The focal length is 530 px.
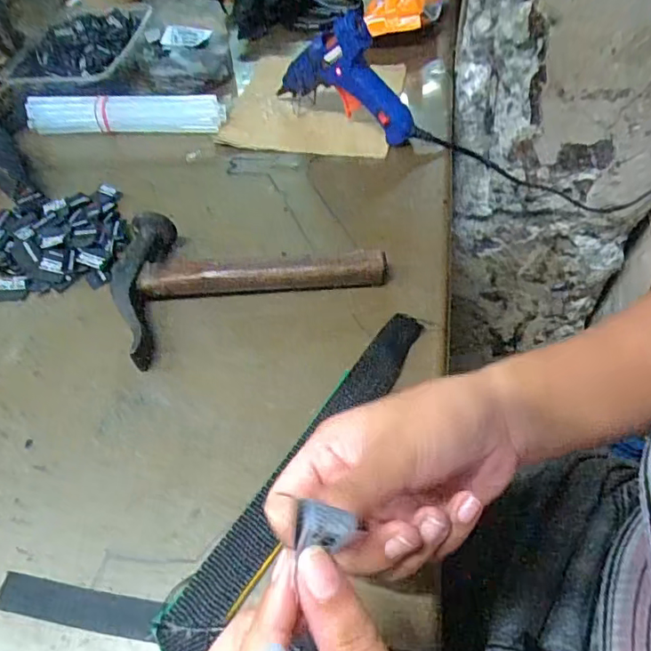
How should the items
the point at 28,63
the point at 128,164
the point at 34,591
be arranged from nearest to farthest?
the point at 34,591
the point at 128,164
the point at 28,63

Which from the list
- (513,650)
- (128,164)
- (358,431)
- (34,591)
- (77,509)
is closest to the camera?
(358,431)

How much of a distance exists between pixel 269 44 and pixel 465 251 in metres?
0.338

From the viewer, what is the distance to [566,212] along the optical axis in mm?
542

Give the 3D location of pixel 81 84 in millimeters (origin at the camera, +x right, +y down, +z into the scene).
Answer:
(-244, -241, 528)

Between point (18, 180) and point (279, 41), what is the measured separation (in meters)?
0.340

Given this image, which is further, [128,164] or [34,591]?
[128,164]

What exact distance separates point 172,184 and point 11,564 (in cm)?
31.2

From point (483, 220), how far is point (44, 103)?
1.523 feet

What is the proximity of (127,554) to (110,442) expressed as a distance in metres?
0.069

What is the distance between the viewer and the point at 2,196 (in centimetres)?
45.8

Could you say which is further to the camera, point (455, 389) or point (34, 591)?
point (34, 591)

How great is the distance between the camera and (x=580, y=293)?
0.633 m

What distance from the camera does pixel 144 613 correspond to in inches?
9.93

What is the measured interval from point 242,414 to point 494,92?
0.401m

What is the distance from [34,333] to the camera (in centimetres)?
36.6

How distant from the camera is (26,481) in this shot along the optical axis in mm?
300

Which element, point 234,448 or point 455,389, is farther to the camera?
point 234,448

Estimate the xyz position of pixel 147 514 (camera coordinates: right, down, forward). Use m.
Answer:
(-0.096, 0.102, 0.285)

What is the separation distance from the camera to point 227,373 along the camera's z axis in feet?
1.110

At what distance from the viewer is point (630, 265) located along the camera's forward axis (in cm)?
60.9

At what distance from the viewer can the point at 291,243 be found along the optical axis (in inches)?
15.74

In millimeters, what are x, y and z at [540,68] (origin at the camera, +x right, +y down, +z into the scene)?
(177, -212, 437)
